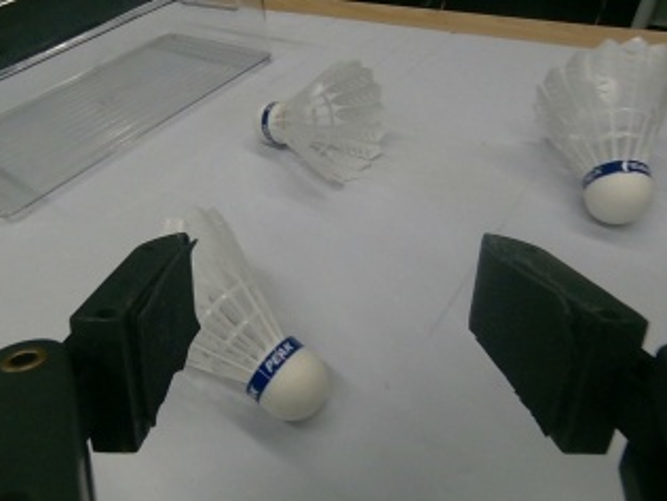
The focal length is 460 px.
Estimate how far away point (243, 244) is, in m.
0.24
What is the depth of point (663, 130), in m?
0.26
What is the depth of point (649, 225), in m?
0.21
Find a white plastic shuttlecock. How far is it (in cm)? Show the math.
Position in the image: (606, 94)
Endpoints: (534, 108), (652, 138)
Size in pixels = √((652 - 534)² + (138 - 108)²) = 122 px
True size ≈ 5.8 cm
Depth = focal length · true size / size in pixels = 460 · 5.8 / 122 = 21.9 cm
